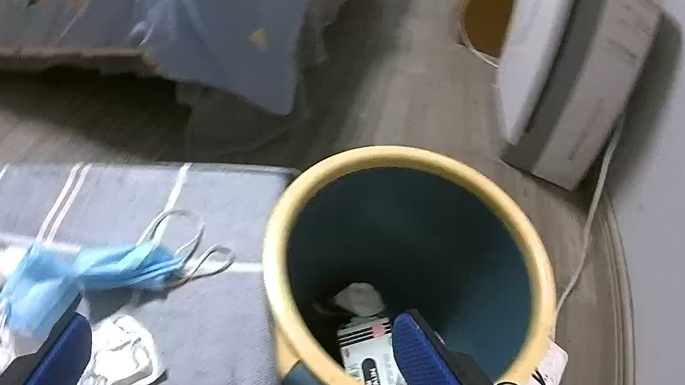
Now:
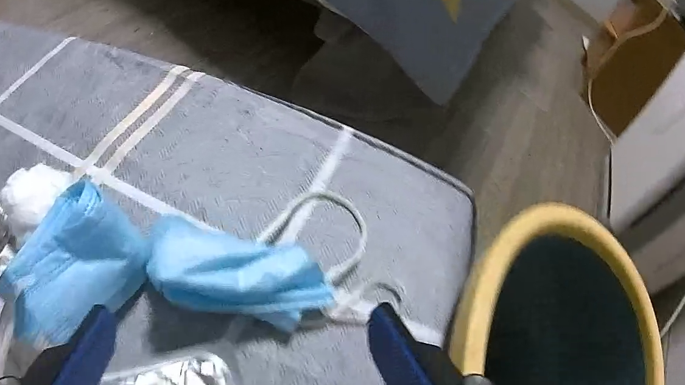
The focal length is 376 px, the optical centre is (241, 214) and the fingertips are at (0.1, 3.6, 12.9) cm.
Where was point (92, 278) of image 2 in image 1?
[45, 290]
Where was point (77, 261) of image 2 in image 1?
[36, 284]
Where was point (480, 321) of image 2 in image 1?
[270, 248]
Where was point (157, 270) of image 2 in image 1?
[75, 275]
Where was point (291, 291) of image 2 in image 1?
[153, 265]
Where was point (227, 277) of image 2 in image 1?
[112, 266]
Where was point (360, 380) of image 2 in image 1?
[216, 306]
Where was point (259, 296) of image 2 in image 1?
[133, 272]
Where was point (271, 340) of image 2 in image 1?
[157, 299]
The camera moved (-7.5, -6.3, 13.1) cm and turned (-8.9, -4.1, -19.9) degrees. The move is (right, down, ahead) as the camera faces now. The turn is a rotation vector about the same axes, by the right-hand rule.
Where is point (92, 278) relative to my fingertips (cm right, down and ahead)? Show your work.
Same point in image 1: (45, 290)
Lens distortion: noticeable, but triangulation still works here
With the camera's turn undone = (45, 290) rotated by (8.9, 4.1, 19.9) degrees = (75, 167)
Disparity in y = 167 - 278 = -111 px
Pixels from centre = 167 - 214 = -47 px
Depth = (focal length * move down - pixels from centre * move ahead) / disparity = (376 * (-6.3) - (-47) * 13.1) / (-111) = (-2368.8 - (-615.7)) / (-111) = -1753.1 / (-111) = 15.8 cm
Right of the camera ≈ -6.7 cm
Down from the camera ≈ 2.9 cm
Offset = (right, down, depth) - fingertips = (-6.7, 2.9, 15.8) - (0.1, 3.6, 12.9) = (-6.8, -0.7, 2.9) cm
Between the fingers? no
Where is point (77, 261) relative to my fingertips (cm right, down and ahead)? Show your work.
Same point in image 1: (36, 284)
Lens distortion: noticeable, but triangulation still works here
With the camera's turn undone = (36, 284) rotated by (8.9, 4.1, 19.9) degrees = (68, 158)
Disparity in y = 158 - 261 = -103 px
Pixels from centre = 158 - 214 = -56 px
Depth = (focal length * move down - pixels from centre * move ahead) / disparity = (376 * (-6.3) - (-56) * 13.1) / (-103) = (-2368.8 - (-733.6)) / (-103) = -1635.2 / (-103) = 15.9 cm
Right of the camera ≈ -7.5 cm
Down from the camera ≈ 2.2 cm
Offset = (right, down, depth) - fingertips = (-7.5, 2.2, 15.9) - (0.1, 3.6, 12.9) = (-7.6, -1.4, 3.0) cm
Between the fingers? no
